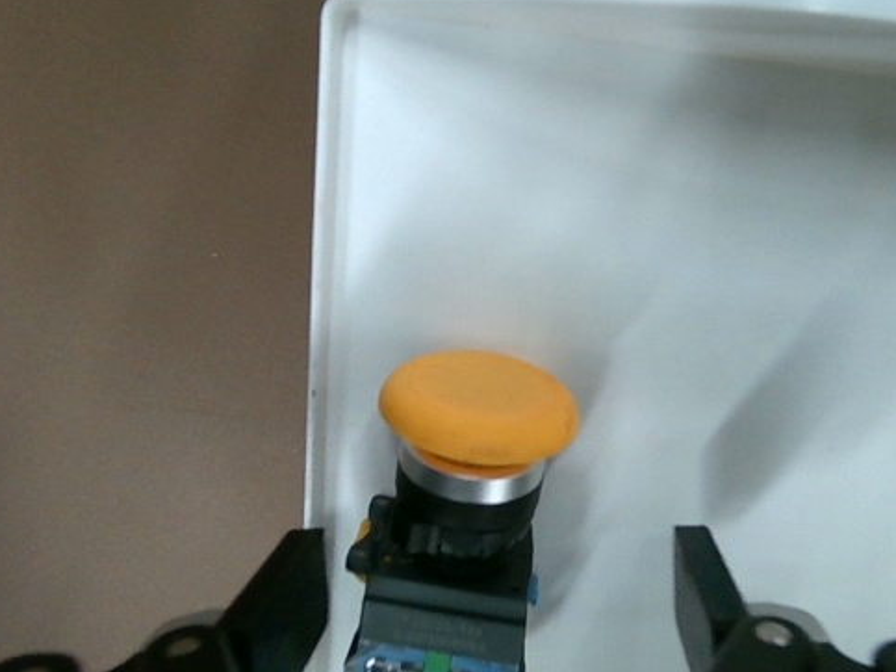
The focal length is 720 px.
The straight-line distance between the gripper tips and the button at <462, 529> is 1.2 in.
